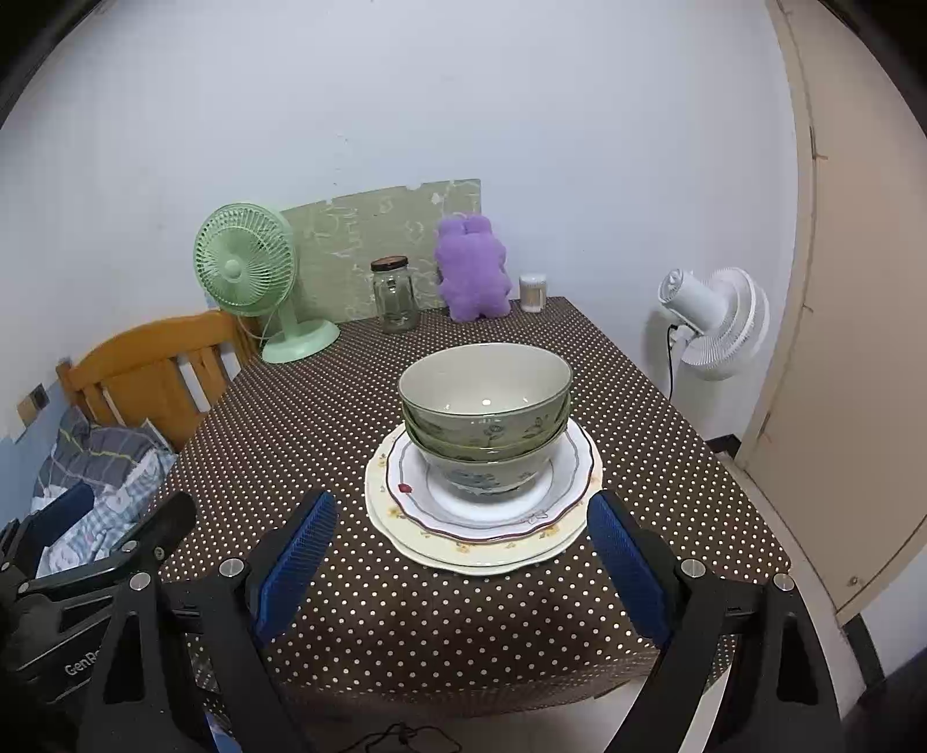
- If the purple plush toy were turned to face toward the green desk fan at (x=243, y=249), which way would it face in the image, left or right?
= left
- If the black lid were slid straight toward the white fan at (x=722, y=314), would it move right or left across the image?
= right
- Consider two statements: the purple plush toy is to the right of the green desk fan at (x=243, y=249), and the purple plush toy is to the left of the green desk fan at (x=243, y=249). Which statement holds, the second claim or the first claim?
= the first claim
